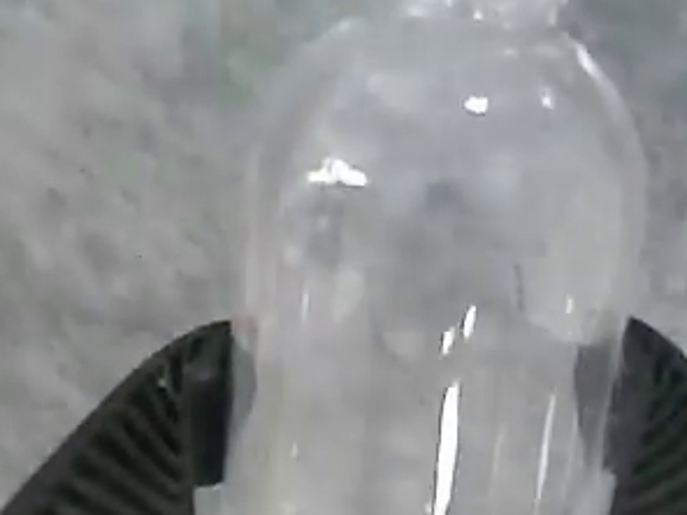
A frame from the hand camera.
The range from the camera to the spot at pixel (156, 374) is 121 mm.
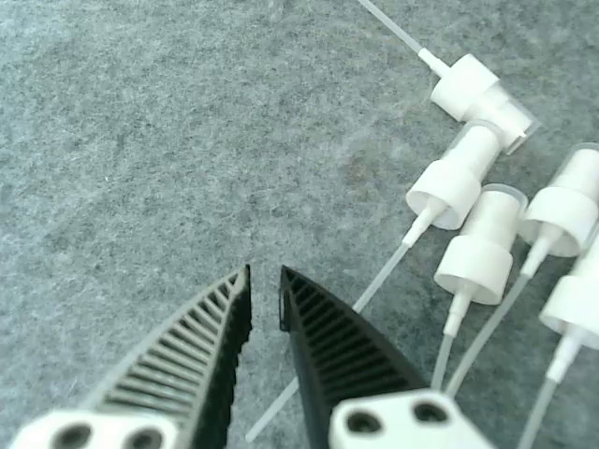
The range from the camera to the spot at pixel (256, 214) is 167 mm.
